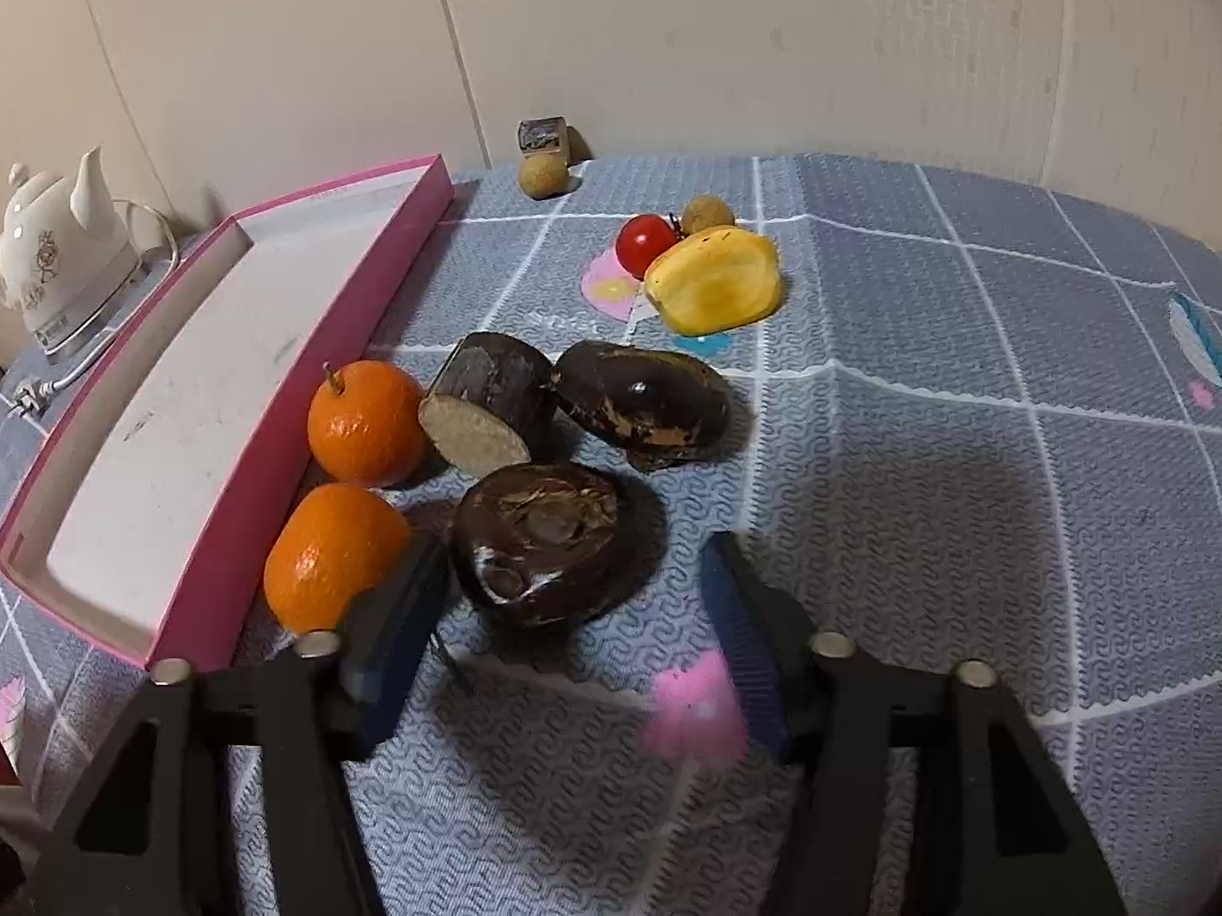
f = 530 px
Prompt: To help a person at the camera spot the yellow fruit seen at 719,281, should I tell them it's left or right of the cut brown cylinder seen at 485,413?
Response: right

Prompt: Using pixel coordinates with the origin at the top-left corner, does the yellow fruit seen at 719,281 have a larger x value than the cut brown cylinder seen at 485,413?
Response: yes

Prompt: If a marble started at the pink tray seen at 146,514 and rolled straight toward the left edge of the photo, would it cross the photo's centre line?
Response: no

